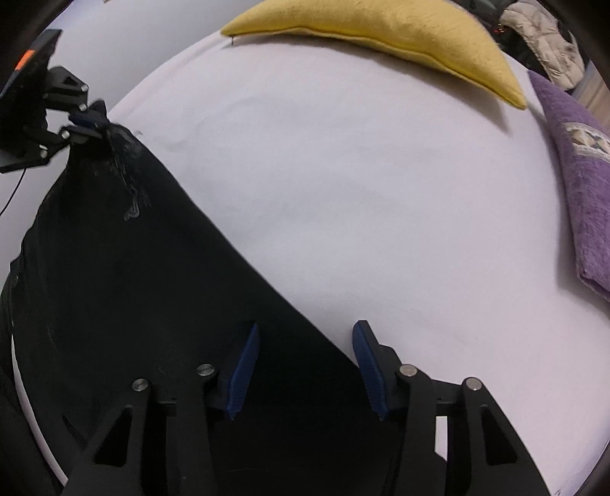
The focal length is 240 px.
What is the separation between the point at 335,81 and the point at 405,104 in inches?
2.45

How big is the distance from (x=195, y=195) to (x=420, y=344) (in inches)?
6.20

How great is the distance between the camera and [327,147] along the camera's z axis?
13.6cm

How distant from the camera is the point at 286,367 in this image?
0.12m

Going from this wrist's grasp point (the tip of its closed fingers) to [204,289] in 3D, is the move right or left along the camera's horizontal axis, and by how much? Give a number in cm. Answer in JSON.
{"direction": "left", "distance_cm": 5.8}

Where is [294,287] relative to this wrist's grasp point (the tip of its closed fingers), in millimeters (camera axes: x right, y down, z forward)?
(-7, -24, -14)

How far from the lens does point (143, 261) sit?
0.12 m

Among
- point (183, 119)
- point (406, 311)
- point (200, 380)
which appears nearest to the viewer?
point (200, 380)

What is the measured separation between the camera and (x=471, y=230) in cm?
11.7

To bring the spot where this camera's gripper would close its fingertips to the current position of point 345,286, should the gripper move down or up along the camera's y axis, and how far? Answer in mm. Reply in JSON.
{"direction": "up", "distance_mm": 25}

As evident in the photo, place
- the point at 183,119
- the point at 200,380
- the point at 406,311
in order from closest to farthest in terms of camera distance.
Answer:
1. the point at 200,380
2. the point at 406,311
3. the point at 183,119

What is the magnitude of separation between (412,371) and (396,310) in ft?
0.13

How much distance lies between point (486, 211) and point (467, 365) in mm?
98

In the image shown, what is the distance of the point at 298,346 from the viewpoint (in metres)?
0.12

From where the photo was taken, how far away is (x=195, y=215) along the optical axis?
0.426 ft

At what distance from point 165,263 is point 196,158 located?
3.03 inches

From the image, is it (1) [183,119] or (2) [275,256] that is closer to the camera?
(2) [275,256]

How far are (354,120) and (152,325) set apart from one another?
192 mm

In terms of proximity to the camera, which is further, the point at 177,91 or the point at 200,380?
the point at 177,91

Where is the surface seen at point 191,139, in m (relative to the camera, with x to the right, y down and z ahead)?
(-0.089, -0.097, 0.148)

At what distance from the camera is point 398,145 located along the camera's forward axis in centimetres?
13.4

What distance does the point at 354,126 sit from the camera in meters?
0.14

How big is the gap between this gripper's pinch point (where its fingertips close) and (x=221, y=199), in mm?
91

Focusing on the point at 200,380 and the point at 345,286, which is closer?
the point at 200,380

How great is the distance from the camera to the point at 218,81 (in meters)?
0.17

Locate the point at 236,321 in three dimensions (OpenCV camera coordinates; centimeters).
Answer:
(-3.7, 3.1, 11.8)

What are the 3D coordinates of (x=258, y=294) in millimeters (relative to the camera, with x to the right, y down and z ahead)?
(-25, 17, 120)
